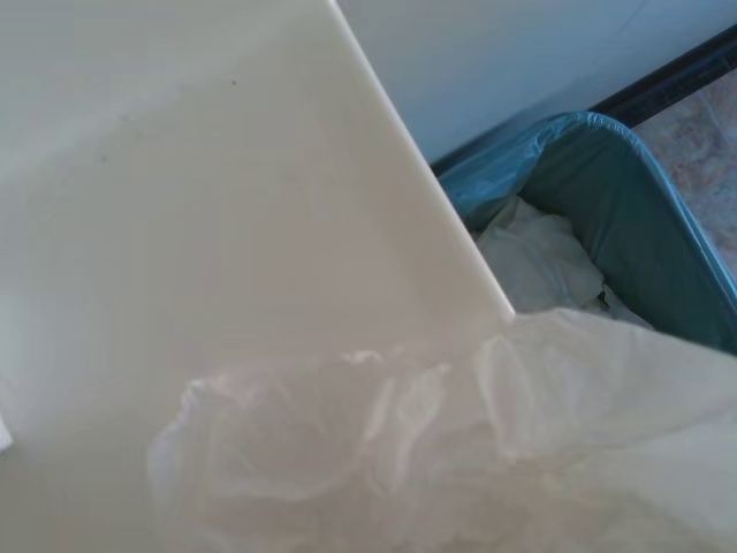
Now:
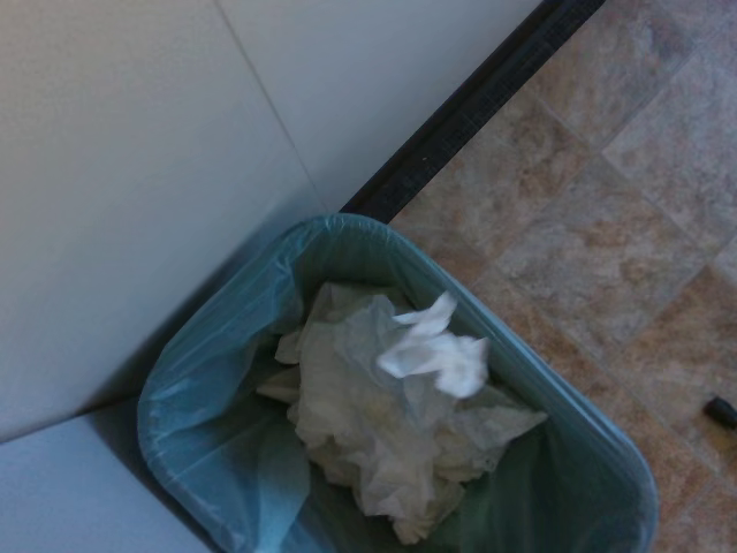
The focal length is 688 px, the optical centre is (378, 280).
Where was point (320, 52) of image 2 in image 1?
out of view
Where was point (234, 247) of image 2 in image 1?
[504, 119]
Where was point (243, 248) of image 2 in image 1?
[501, 126]
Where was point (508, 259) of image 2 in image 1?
hidden
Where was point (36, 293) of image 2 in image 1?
[489, 53]
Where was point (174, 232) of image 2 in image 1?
[535, 63]
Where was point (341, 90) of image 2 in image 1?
[667, 0]
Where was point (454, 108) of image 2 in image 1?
[635, 92]
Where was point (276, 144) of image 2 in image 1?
[616, 23]
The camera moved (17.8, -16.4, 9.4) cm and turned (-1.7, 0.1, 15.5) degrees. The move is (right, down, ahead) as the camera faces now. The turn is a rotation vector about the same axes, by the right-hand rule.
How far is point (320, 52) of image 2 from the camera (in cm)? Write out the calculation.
Match in image 1: out of view, so can't triangulate
Depth ≈ 36.0 cm
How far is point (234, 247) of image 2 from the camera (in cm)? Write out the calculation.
Match in image 1: (504, 119)
Lens distortion: small
With the camera's turn undone = (504, 119) rotated by (1.7, -0.1, -15.5) degrees = (453, 70)
Shift in x = 453 - 234 = 219 px
Pixels from centre = 453 - 378 = 75 px
Depth = (focal length * move right - pixels from centre * move ahead) / shift = (688 * 17.8 - 75 * 9.4) / 219 = (12246.4 - 705) / 219 = 11541.4 / 219 = 52.7 cm
